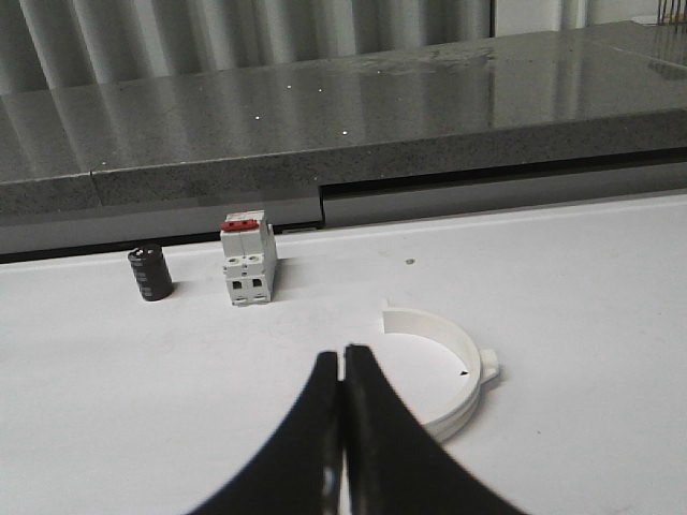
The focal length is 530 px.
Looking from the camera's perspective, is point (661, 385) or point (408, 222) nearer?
point (661, 385)

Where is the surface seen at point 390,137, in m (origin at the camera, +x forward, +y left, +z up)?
(0.551, -0.052, 0.112)

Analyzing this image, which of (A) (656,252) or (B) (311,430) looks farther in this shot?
(A) (656,252)

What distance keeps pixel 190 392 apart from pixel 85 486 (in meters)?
0.087

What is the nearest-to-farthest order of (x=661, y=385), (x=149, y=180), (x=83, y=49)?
(x=661, y=385), (x=149, y=180), (x=83, y=49)

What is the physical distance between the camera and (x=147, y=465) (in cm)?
33.0

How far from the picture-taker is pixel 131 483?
0.319 m

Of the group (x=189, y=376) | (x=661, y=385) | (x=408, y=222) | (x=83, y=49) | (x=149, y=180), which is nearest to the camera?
(x=661, y=385)

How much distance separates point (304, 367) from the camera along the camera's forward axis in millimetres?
394

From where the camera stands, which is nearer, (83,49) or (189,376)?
(189,376)

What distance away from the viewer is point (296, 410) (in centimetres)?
8.5

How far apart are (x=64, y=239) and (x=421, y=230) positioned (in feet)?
1.295

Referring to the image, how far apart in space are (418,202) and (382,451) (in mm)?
520

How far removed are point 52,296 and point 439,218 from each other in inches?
16.01

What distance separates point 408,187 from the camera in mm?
582

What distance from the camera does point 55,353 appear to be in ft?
1.453

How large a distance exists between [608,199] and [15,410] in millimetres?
589

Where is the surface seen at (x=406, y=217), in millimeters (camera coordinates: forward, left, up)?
(592, -74, 31)

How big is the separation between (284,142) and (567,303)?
0.325 meters

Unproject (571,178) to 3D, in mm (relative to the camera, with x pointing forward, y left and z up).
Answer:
(572, -249, 71)

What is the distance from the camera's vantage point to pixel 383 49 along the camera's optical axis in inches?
43.37

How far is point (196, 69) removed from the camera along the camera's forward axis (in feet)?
3.680

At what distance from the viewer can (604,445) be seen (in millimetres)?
305
